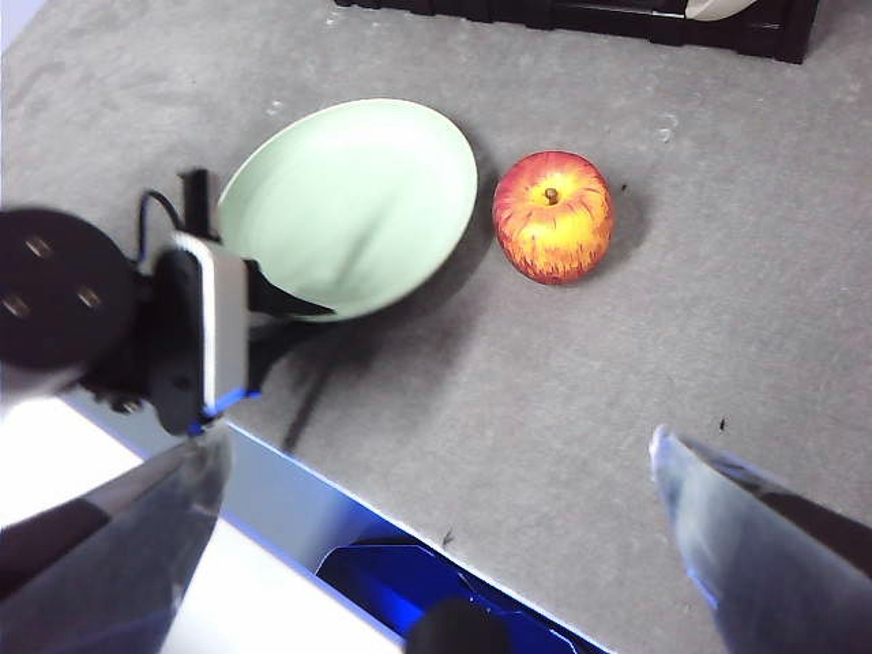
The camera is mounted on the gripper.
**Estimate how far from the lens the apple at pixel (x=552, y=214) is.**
Approximately 340 mm.

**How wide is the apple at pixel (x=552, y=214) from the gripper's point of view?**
Approximately 68 mm.

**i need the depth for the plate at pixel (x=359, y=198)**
Approximately 471 mm.

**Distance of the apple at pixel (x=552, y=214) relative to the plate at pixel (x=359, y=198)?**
Approximately 185 mm.

